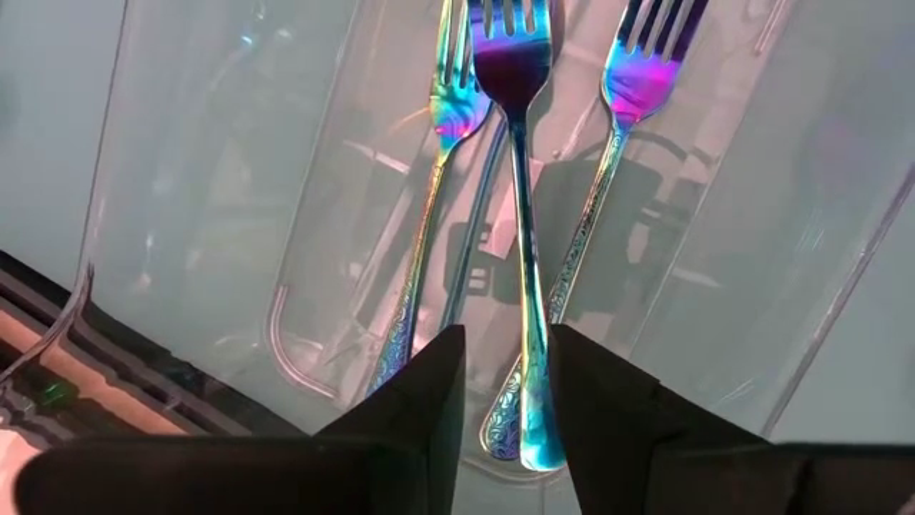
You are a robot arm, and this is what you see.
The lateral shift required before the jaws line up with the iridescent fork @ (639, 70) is 2.0 inches to the right.
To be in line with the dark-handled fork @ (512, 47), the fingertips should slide 0.3 inches to the right.
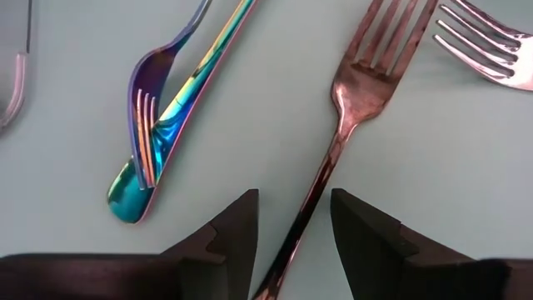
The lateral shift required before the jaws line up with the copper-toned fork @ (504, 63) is 3.3 inches to the right.
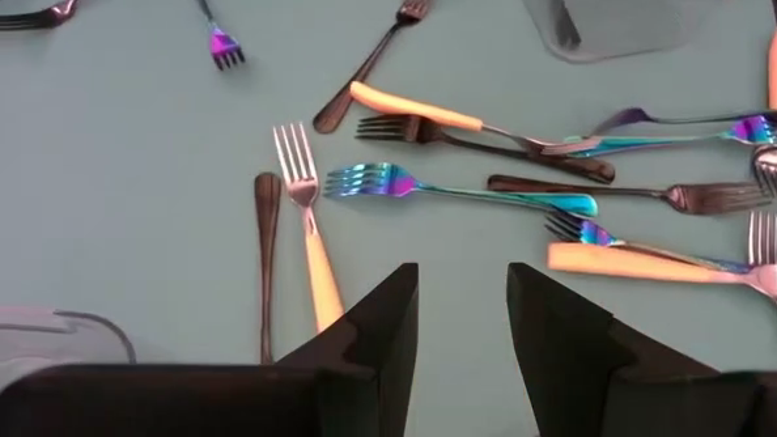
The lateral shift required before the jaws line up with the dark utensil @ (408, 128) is 0.9 inches to the left.
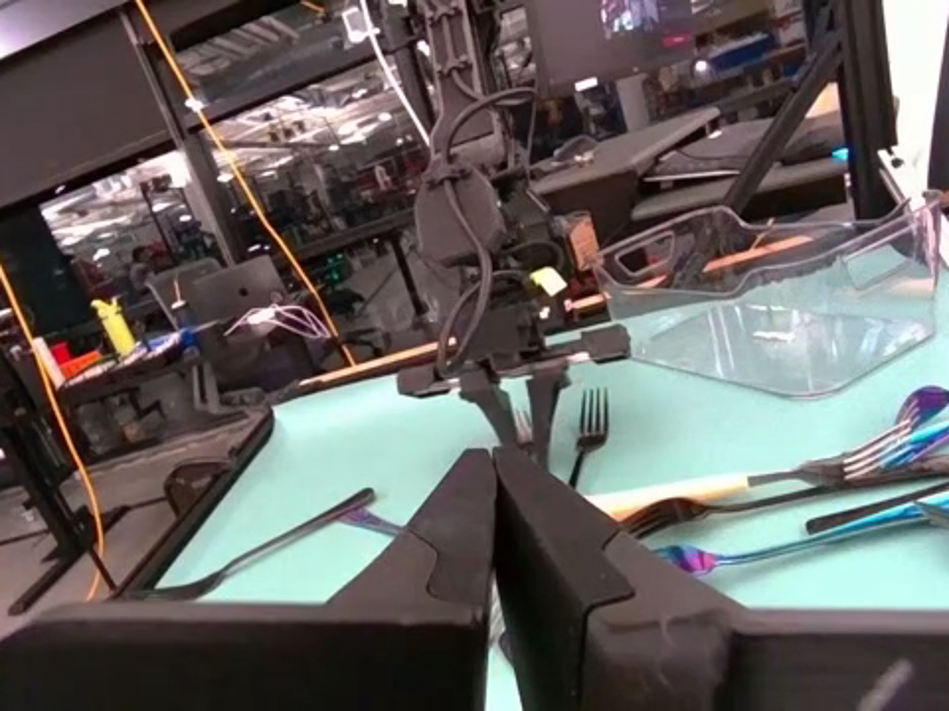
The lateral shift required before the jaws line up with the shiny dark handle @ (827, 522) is 7.9 inches to the right.
